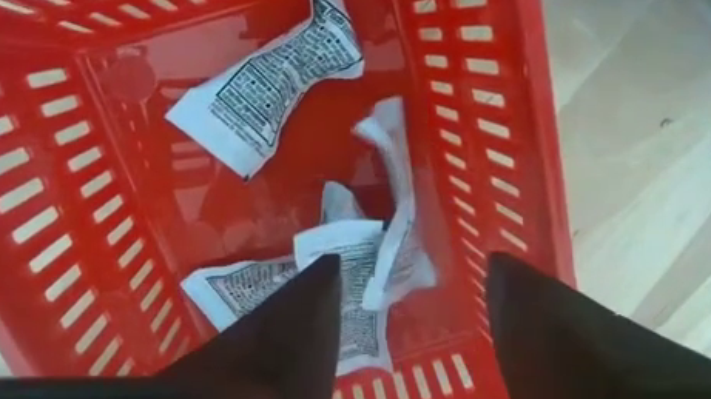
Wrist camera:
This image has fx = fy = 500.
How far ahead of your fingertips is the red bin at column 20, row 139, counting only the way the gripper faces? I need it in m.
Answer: 0.011m
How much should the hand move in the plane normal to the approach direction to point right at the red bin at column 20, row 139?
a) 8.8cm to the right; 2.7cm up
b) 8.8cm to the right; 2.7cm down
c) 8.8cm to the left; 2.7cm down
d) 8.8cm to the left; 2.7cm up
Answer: d) 8.8cm to the left; 2.7cm up
